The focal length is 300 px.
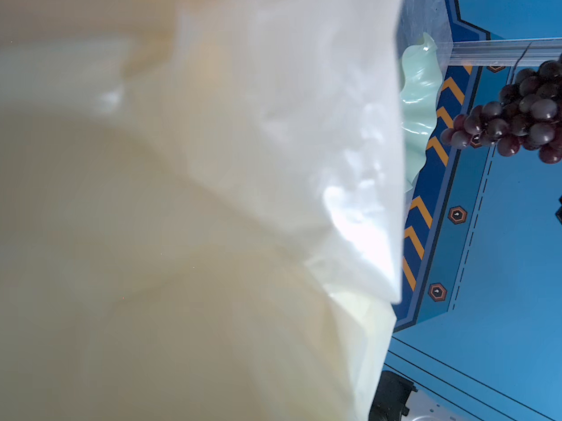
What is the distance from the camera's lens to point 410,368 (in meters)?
0.784

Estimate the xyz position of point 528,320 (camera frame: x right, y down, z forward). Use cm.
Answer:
(57.0, 23.7, 64.5)

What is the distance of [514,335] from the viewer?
0.659m

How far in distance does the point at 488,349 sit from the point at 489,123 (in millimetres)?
639

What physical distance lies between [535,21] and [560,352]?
2.208 feet

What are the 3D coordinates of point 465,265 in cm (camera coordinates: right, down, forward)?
(47.8, 13.2, 73.5)

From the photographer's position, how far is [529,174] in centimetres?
67.3

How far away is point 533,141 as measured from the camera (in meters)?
0.257

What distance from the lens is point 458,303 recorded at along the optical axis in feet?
2.414

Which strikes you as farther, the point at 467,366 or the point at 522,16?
the point at 467,366

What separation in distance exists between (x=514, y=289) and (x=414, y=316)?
24.7 cm

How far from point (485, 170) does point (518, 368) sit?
0.443 m

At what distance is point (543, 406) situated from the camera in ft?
2.016

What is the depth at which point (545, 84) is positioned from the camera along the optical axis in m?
0.252

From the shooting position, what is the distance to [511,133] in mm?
267

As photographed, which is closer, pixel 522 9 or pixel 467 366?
pixel 522 9

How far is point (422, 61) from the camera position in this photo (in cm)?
40.5

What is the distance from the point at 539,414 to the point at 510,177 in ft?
1.637

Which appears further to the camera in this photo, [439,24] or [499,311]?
[499,311]

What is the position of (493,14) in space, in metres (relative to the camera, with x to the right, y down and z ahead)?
(0.473, -0.409, 0.600)

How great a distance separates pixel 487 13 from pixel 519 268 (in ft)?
1.825
